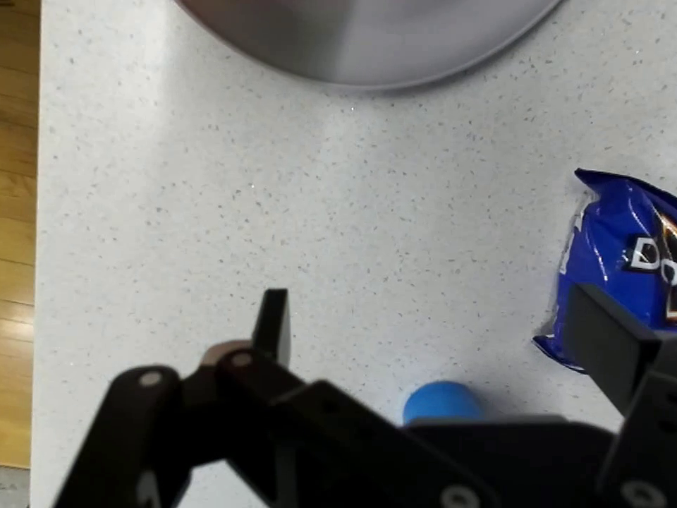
the spot at pixel column 61, row 168 distance from lens = 12.2 in.
farther from camera (the spot at pixel column 53, row 447 vs the spot at pixel column 218, row 236) = The spot at pixel column 53, row 447.
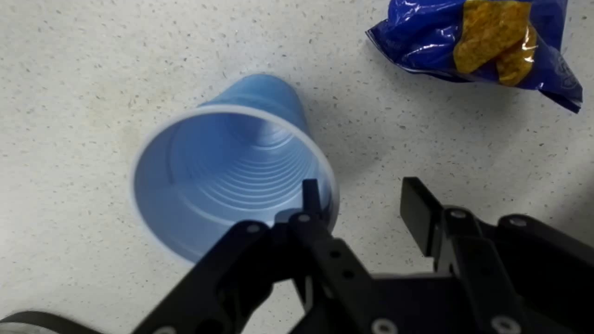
the spot at pixel column 408, row 109 distance from lens = 9.8 in.
farther from camera (the spot at pixel column 353, row 264 vs the spot at pixel column 83, row 17) = The spot at pixel column 83, row 17.
